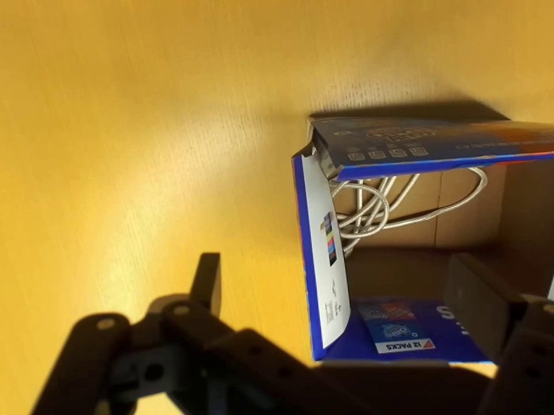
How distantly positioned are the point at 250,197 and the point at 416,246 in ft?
0.716

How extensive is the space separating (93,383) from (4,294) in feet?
1.975

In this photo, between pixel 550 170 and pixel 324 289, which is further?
pixel 550 170

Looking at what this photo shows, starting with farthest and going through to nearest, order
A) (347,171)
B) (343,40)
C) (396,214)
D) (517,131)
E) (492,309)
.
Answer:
(396,214)
(343,40)
(517,131)
(347,171)
(492,309)

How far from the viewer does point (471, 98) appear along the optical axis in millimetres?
491

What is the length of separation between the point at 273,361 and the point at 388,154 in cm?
23.2

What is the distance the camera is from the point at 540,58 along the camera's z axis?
47.8 centimetres

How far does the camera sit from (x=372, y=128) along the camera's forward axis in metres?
0.385

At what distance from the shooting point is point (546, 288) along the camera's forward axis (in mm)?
396

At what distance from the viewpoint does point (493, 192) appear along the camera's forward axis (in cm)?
52.3

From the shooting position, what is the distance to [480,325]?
0.140 meters

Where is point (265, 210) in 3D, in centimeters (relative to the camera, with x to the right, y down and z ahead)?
(-1.5, 0.3, 53.2)

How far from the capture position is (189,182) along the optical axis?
52.2cm

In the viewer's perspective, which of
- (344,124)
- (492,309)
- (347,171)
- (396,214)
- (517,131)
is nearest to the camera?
(492,309)

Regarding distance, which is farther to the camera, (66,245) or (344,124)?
(66,245)

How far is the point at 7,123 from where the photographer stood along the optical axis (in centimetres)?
50.4

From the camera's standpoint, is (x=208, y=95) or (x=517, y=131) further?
(x=208, y=95)

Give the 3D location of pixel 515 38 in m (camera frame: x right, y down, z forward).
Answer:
(0.257, -0.183, 0.473)

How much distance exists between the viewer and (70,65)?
485 millimetres

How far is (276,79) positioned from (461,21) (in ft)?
0.679

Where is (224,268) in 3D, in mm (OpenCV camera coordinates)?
(-69, 80, 554)

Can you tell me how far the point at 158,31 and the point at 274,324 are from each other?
1.298 ft

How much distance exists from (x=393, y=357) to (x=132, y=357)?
27.2 cm
